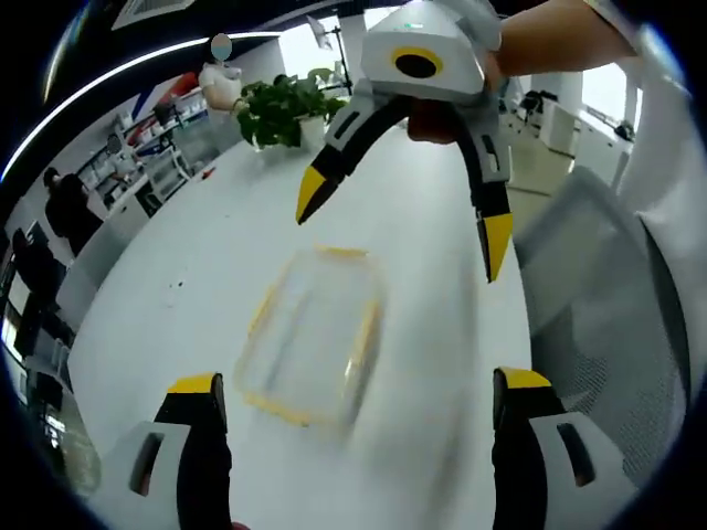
Input: how far apart the worktop at [209, 237] and the point at [282, 123]
Output: Estimated: 39.6 centimeters.
Input: how far apart the point at [454, 169] and the point at [345, 281]
Output: Estimated: 38.7 centimeters.
Input: how far apart the point at [526, 204] and the point at [407, 84]
Output: Estimated: 198.4 centimeters.
Input: how far apart the point at [500, 405] and the point at [519, 151]
Output: Estimated: 326.9 centimeters.
Input: Of the two, the point at [519, 151] and the worktop at [209, 237], which one is farther back?
Output: the point at [519, 151]
